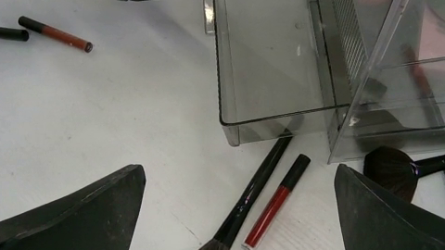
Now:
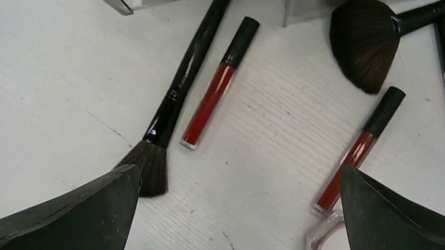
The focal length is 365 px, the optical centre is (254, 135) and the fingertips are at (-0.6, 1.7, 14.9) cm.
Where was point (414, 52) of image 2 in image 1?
[430, 191]
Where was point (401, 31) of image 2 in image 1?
[419, 174]
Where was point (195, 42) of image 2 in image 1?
[261, 169]
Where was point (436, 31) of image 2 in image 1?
out of view
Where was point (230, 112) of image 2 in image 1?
[283, 224]
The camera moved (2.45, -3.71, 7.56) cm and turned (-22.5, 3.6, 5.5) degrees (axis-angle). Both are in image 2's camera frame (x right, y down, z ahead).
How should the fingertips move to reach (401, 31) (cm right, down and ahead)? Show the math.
In image 1: (419, 174)
Lens distortion: small, but the parallax is too slight for a reliable depth
Depth by eye ≈ 26.1 cm
Right of the camera ≈ 10.7 cm
Down from the camera ≈ -7.5 cm
From the fingertips = (right, down, depth) − fingertips = (10.7, -7.5, 26.1) − (-0.6, 1.7, 14.9) = (11.3, -9.2, 11.2) cm
Is that point where the fingertips would close? no
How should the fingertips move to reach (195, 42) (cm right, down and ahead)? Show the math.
In image 1: (261, 169)
Lens distortion: small
With the camera's turn undone = (261, 169) rotated by (22.5, -3.6, -5.5) degrees = (234, 23)
Shift in x = 234 − 195 = 39 px
Pixels from centre = 234 − 254 = -20 px
Depth = (focal length × move right − pixels from centre × move ahead) / shift = (365 × 2.45 − (-20) × 7.56) / 39 = (894.25 − (-151.2)) / 39 = 1045.45 / 39 = 26.8 cm
Right of the camera = (x − centre x) × depth / focal length = (195 − 254) × 26.8 / 365 = -4.3 cm
Down from the camera = (y − centre y) × depth / focal length = (42 − 135) × 26.8 / 365 = -6.8 cm
From the fingertips = (right, down, depth) − fingertips = (-4.3, -6.8, 26.8) − (-0.6, 1.7, 14.9) = (-3.7, -8.5, 11.9) cm
Is that point where the fingertips would close? no
